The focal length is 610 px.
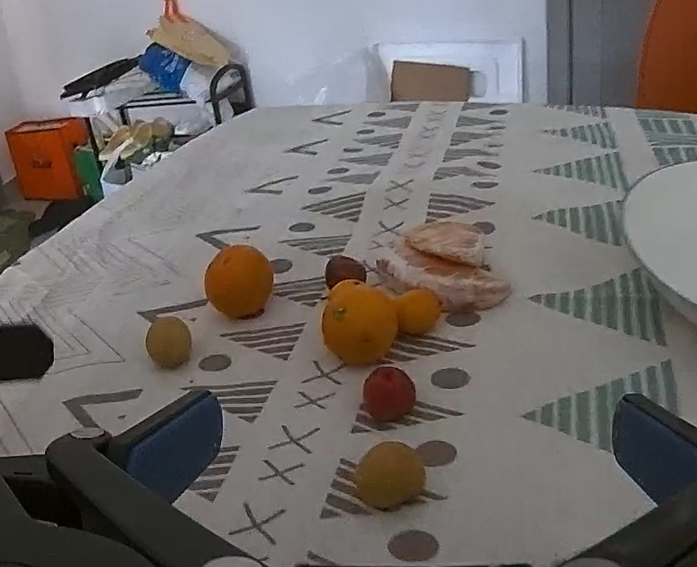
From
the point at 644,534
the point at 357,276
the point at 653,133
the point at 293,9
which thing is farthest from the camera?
the point at 293,9

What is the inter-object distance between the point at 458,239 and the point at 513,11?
4.980ft

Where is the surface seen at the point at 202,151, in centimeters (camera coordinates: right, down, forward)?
(-15.3, -13.4, 61.2)

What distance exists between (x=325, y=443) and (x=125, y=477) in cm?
19.6

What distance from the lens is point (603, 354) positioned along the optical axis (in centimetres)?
28.3

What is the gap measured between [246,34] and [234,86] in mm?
188

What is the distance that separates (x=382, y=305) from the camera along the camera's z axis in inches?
11.79

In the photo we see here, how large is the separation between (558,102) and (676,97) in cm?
108.3

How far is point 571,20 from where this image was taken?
154.2cm

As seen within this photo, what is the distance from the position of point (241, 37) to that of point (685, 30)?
1.594 meters

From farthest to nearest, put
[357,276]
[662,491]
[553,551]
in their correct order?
[357,276]
[553,551]
[662,491]

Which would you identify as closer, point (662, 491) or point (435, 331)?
point (662, 491)

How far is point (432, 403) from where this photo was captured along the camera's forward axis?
0.278 meters

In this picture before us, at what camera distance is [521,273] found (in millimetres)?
349

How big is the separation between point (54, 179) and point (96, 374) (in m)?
2.348

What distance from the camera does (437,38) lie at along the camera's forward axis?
1725mm

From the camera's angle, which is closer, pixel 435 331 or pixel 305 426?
pixel 305 426

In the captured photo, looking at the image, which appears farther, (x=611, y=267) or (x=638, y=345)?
(x=611, y=267)

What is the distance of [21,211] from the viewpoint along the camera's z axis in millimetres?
2359

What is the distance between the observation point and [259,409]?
0.292 metres

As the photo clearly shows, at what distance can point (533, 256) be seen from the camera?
0.360m

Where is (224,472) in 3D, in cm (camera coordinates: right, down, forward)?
(-5.6, 8.4, 26.1)

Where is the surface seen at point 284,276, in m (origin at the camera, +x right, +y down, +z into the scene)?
(-0.040, -0.005, 0.387)
